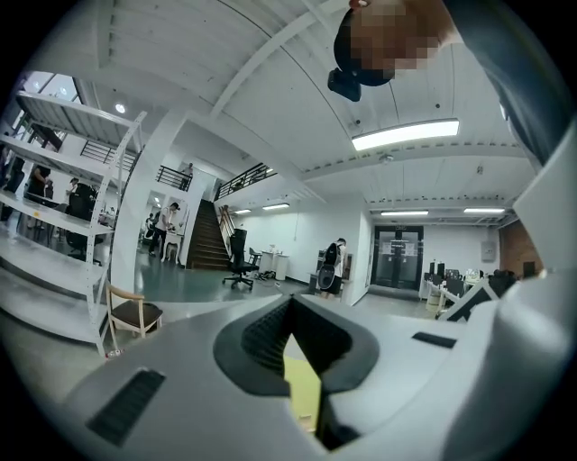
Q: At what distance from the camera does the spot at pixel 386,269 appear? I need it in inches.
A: About 160.7 inches
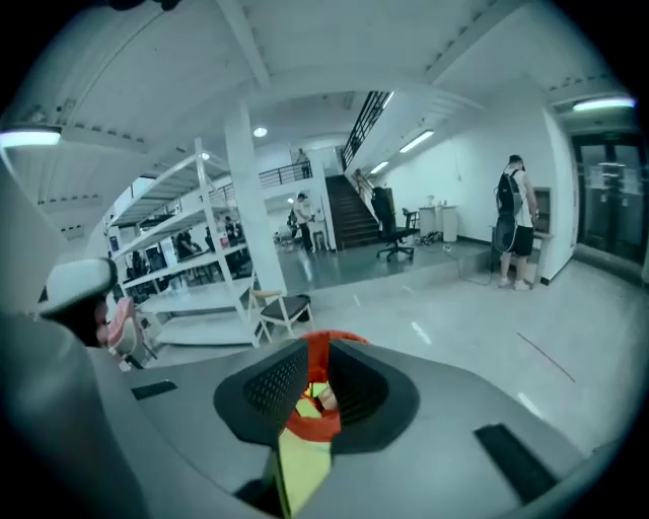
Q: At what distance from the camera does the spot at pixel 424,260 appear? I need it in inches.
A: About 77.7 inches
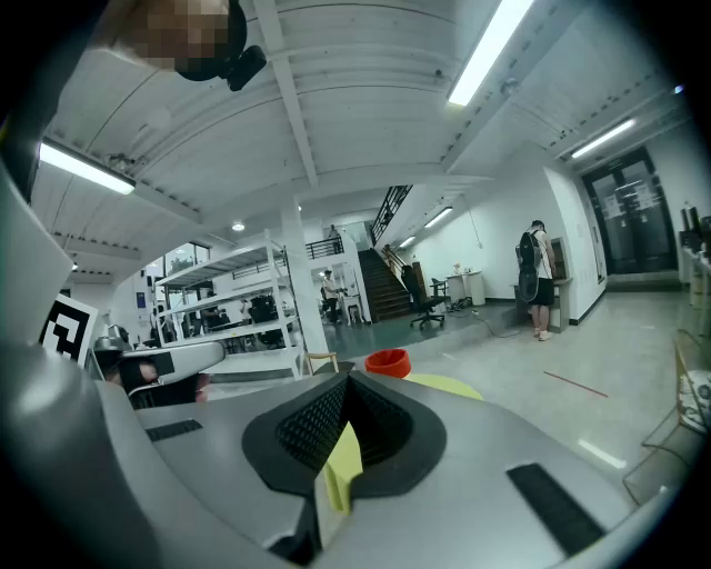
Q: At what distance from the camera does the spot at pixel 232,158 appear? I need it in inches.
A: About 48.9 inches
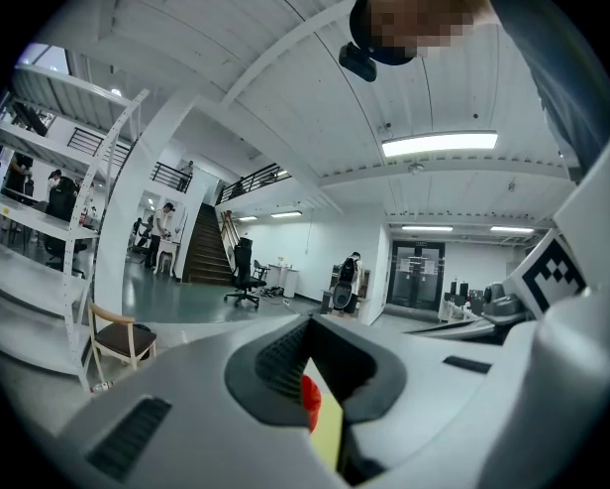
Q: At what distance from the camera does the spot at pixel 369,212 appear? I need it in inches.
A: About 123.8 inches
